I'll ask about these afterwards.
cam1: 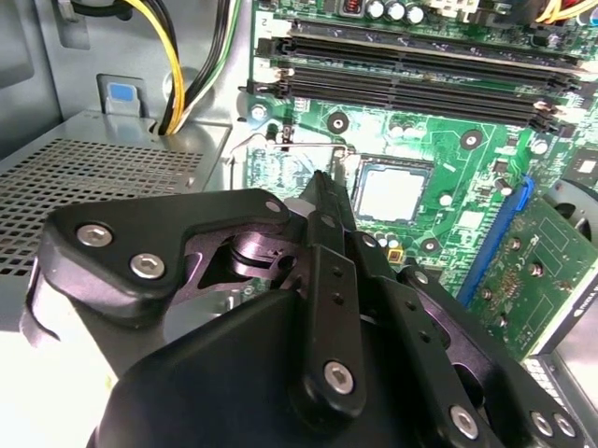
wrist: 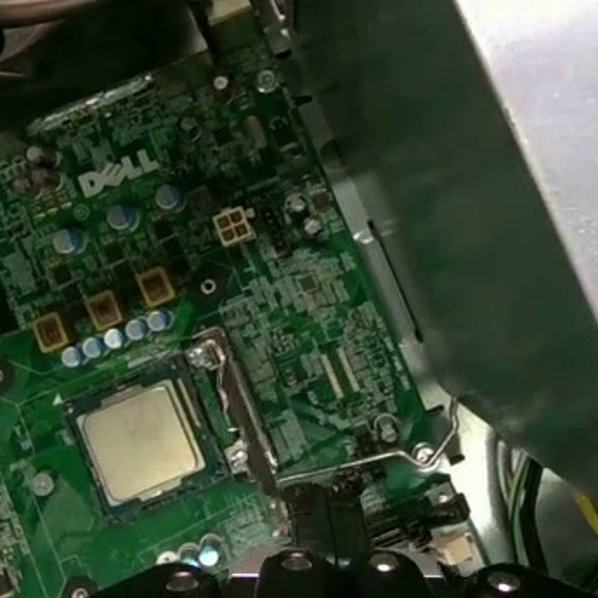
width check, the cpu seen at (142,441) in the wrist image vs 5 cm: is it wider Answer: No.
